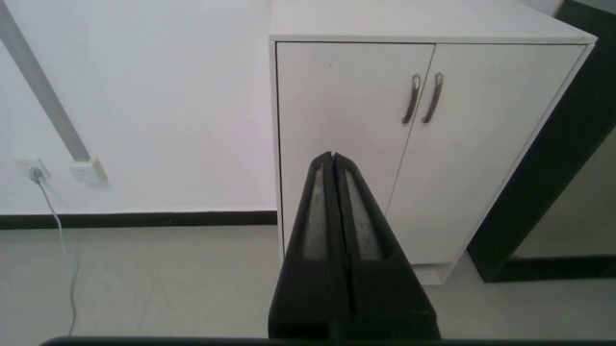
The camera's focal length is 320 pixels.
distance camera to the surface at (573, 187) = 71.0 cm
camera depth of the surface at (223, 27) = 68.5 cm
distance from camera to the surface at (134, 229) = 108.7 cm
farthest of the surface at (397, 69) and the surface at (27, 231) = The surface at (27, 231)
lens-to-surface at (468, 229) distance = 79.4 cm
